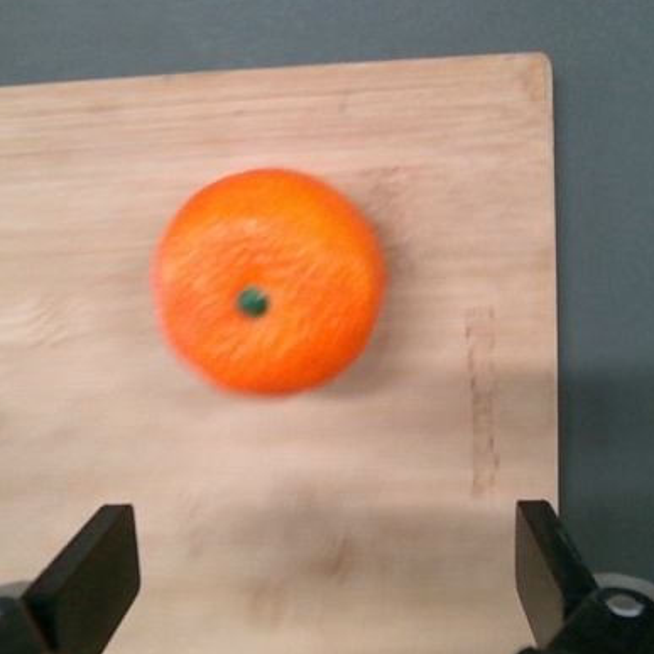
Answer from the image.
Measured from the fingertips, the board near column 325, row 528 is 8.2 cm away.
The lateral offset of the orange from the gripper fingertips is 1.6 cm left.
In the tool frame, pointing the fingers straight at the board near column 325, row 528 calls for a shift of 0.6 cm left and 3.0 cm down.
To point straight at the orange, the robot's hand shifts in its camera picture up.
